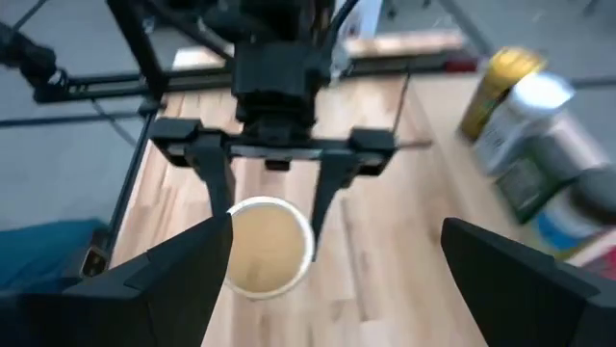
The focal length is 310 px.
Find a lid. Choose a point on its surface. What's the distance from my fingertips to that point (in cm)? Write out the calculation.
Where the fingertips would meet: pixel (338, 229), depth: about 10.9 cm
Lid: pixel (593, 188), depth: about 22.8 cm
Forward = object depth - fingertip depth = 22.8 - 10.9 = 11.9 cm
Right of the fingertips: about 20.0 cm
Down from the fingertips: about -1.0 cm
Straight-line distance = sqrt(forward^2 + right^2 + down^2) = sqrt(11.9^2 + 20.0^2 + (-1.0)^2) = 23.3 cm
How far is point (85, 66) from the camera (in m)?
2.146
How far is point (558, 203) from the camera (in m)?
0.252
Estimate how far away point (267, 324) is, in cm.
41.1
